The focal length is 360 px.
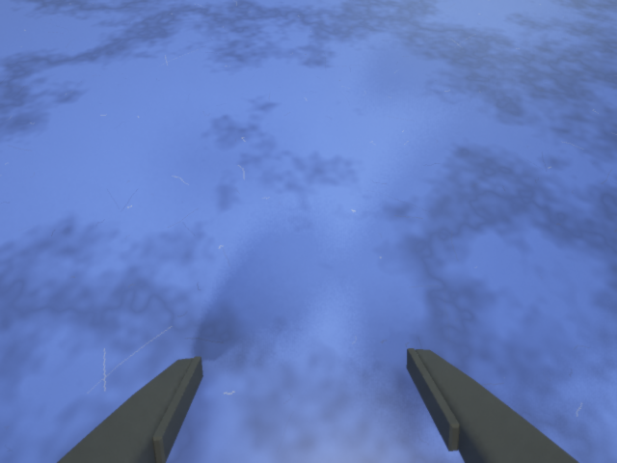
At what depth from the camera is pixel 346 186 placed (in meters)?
0.164

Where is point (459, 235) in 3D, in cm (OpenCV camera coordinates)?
(6.2, 0.2, 14.8)

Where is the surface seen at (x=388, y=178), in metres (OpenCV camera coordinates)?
(0.037, -0.024, 0.167)

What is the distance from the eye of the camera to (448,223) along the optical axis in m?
0.152

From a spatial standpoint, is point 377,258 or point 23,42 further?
point 23,42

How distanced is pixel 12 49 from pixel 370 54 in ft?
0.774

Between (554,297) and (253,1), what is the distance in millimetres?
292

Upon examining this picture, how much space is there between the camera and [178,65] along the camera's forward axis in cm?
22.8

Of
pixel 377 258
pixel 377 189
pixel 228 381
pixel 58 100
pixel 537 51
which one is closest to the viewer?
pixel 228 381

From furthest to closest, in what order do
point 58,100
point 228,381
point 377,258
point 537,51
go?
point 537,51 → point 58,100 → point 377,258 → point 228,381

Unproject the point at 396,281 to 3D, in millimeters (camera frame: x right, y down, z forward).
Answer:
(33, 18, 135)

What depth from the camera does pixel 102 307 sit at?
0.127m

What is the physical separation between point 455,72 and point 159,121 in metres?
0.178

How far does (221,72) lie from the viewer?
22.3cm

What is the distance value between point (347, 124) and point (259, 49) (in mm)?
97

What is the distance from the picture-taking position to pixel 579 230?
0.150 metres

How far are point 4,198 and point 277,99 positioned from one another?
0.454 ft

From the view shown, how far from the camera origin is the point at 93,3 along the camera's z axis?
284mm

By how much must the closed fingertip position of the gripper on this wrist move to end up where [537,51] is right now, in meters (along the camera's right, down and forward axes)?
(0.154, -0.160, 0.133)

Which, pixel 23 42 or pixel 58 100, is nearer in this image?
pixel 58 100

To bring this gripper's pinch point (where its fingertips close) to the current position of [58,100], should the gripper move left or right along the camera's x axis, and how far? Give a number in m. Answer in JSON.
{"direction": "left", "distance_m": 0.139}

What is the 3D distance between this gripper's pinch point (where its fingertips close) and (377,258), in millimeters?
51

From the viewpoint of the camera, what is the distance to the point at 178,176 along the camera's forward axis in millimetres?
168

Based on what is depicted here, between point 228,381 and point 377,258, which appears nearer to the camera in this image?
point 228,381

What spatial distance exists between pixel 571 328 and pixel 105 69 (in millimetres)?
272

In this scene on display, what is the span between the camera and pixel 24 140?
7.17 inches
